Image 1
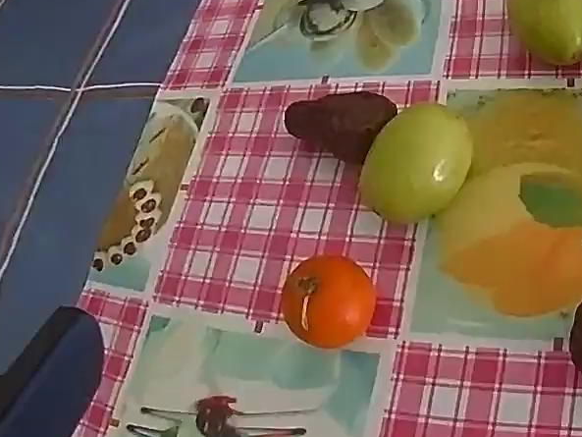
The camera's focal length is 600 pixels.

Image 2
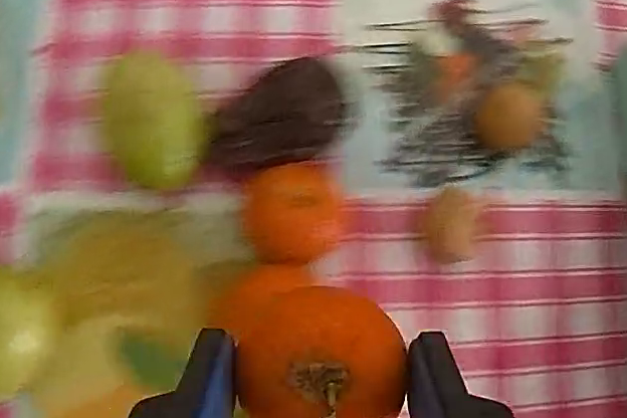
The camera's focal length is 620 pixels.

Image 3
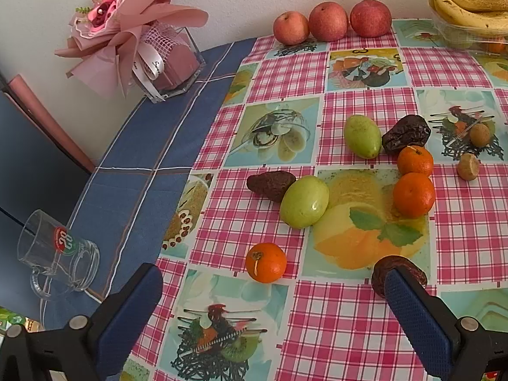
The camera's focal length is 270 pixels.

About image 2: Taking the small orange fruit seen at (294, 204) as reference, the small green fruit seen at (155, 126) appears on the left side in the photo.
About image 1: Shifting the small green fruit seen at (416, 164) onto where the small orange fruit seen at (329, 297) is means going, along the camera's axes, 3.3 cm to the left, 4.8 cm down and 1.4 cm back.
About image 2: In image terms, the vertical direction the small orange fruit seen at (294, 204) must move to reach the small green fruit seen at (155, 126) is up.
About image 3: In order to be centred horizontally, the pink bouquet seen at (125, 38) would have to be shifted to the right.
